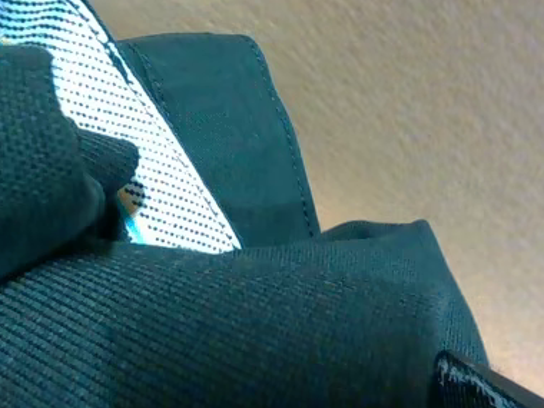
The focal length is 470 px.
Need depth of the surface at (487, 6) from the camera. (in centimeters) Round it.
13 centimetres

what depth is the surface at (410, 202) at
(in centimeters) Round it.
19 centimetres

distance the surface at (410, 202) and the surface at (543, 325)
(in centimeters) Round it.
8 centimetres

Which of the surface at (324, 172) and the surface at (424, 145) is at the greater distance from the camera?
the surface at (324, 172)

Taking depth into account, what's the distance between the surface at (474, 245) and the surface at (193, 12)? (in centimeters) Round it.
14 centimetres

How far is the surface at (193, 12) from me, looking through this camera? (in centimeters) Round it.
17 centimetres

What is the distance between the camera and the surface at (543, 325)? (in centimeters) Round it.
21 centimetres

